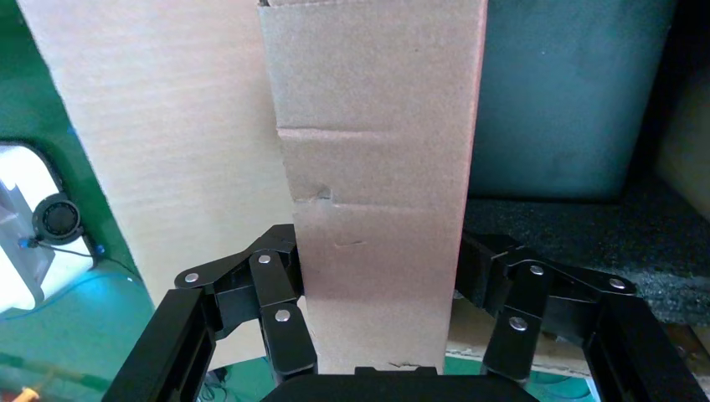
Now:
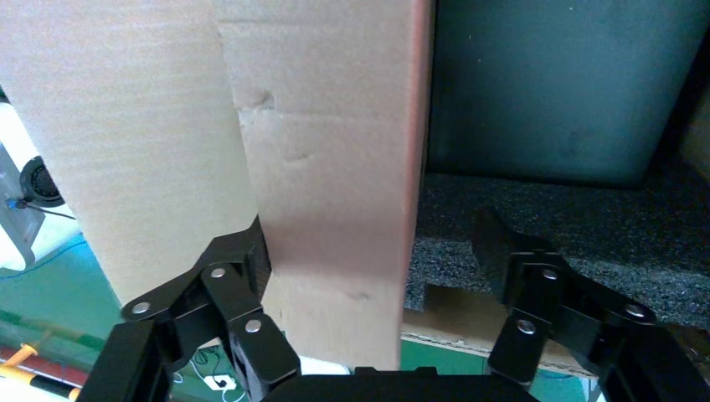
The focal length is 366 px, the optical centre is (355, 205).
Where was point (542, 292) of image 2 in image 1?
on the gripper
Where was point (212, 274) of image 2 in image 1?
on the gripper
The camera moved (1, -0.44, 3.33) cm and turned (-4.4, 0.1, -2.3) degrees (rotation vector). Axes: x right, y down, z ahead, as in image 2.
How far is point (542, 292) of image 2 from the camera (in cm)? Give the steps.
Match in image 1: it moves with the camera, so can't triangulate
Estimated depth ~ 10.8 cm
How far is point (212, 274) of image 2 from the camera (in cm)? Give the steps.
Match in image 1: it moves with the camera, so can't triangulate
Estimated depth ~ 11.3 cm
